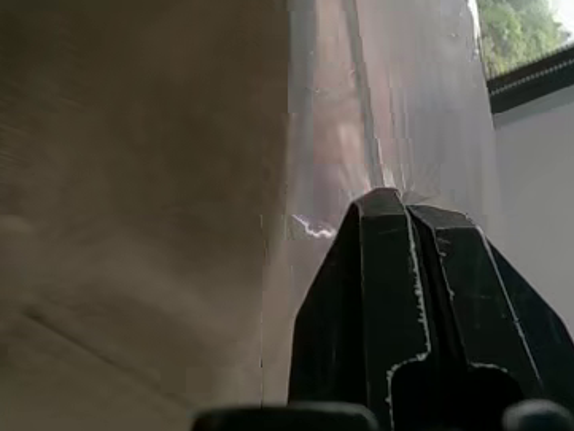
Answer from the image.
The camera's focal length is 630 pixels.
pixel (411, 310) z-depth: 6.8cm.
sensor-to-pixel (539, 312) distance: 6.8cm.
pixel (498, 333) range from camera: 6.5cm.
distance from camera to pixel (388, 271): 7.3cm.
